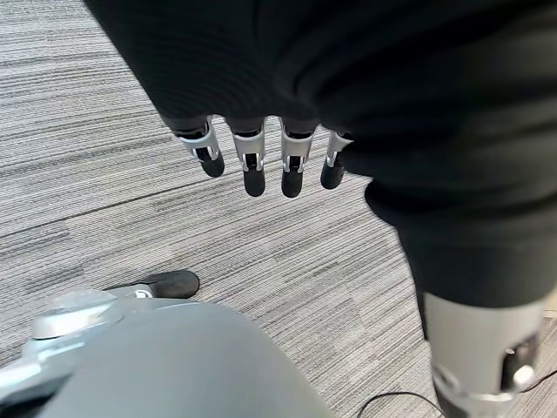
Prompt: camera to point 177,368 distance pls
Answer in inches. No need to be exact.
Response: The depth is 6 inches.

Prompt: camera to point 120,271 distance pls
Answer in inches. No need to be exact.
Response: The depth is 19 inches.

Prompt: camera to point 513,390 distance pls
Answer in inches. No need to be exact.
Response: The depth is 3 inches.

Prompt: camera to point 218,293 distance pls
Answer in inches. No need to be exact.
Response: The depth is 22 inches.

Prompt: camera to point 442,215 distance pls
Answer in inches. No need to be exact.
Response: The depth is 2 inches.

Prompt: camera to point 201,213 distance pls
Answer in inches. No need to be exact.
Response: The depth is 22 inches.

